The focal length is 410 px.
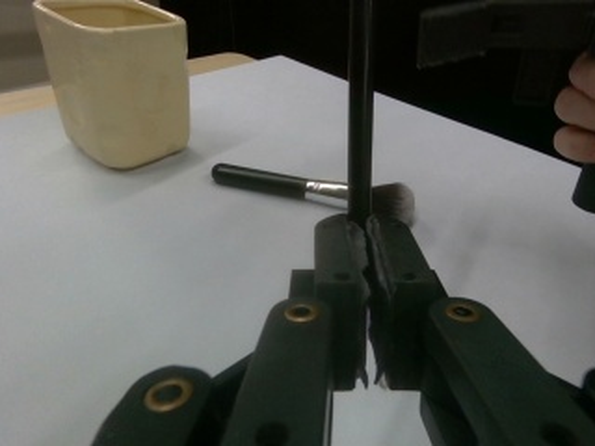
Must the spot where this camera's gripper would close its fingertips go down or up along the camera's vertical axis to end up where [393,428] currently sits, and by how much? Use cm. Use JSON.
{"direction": "down", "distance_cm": 9.2}

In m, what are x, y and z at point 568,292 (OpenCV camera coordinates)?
(0.197, 0.051, 0.281)

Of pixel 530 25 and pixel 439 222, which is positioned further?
pixel 439 222

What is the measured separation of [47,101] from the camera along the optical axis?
0.46 m

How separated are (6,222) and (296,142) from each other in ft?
0.81

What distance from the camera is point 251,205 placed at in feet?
1.04

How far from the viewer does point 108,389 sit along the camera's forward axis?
0.19m

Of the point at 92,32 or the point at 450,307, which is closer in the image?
the point at 450,307

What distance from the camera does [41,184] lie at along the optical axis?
1.007 feet

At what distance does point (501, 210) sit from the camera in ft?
1.17

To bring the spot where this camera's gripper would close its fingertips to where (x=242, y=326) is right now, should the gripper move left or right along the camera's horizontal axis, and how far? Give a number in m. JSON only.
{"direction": "left", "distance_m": 0.046}

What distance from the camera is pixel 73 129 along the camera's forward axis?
0.33 m

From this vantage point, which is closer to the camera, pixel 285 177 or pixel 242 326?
pixel 242 326

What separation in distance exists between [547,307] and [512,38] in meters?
0.18

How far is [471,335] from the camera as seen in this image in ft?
0.21

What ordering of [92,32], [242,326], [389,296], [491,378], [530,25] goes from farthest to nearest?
[92,32]
[242,326]
[530,25]
[389,296]
[491,378]

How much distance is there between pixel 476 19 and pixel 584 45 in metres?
0.05

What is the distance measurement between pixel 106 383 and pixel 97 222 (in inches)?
4.92

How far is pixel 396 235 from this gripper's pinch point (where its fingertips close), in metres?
0.02

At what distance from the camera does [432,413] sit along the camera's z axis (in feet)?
0.24

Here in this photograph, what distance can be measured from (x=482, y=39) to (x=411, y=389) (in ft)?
0.58

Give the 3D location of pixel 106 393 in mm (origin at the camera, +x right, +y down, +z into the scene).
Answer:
(-88, 79, 191)

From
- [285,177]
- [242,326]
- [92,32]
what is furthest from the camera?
[285,177]

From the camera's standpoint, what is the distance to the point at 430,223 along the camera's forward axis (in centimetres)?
32.7

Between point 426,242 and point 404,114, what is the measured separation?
25.6 cm

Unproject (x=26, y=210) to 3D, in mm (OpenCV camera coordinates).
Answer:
(-182, -8, 282)

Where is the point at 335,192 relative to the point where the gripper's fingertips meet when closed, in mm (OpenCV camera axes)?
(15, -32, 209)
